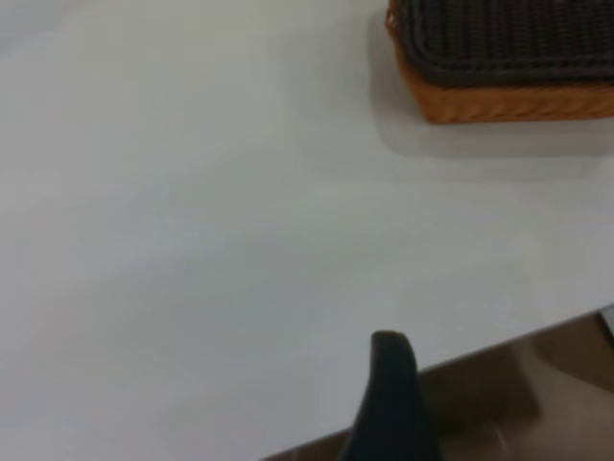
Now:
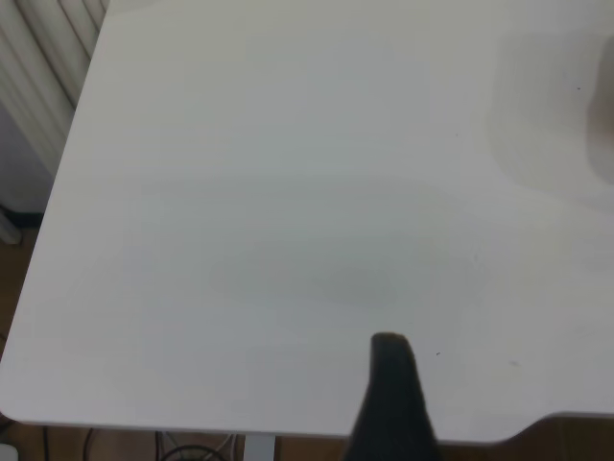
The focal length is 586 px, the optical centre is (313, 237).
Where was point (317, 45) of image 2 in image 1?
[102, 95]
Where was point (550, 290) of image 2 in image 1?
[380, 265]
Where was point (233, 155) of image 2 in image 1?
[51, 232]
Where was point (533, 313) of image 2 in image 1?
[372, 290]
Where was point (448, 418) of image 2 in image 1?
[327, 411]
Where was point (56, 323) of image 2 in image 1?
out of view
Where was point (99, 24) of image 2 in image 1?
out of view
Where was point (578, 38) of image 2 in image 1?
[343, 24]
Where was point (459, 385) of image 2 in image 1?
[328, 378]
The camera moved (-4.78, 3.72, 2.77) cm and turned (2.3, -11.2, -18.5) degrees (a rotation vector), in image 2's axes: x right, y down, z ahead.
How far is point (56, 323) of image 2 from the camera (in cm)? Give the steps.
Same point in image 1: out of view, so can't triangulate
Depth by eye ~ 49.5 cm
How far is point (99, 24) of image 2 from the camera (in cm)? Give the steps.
Same point in image 1: out of view, so can't triangulate
Depth by eye ~ 68.4 cm
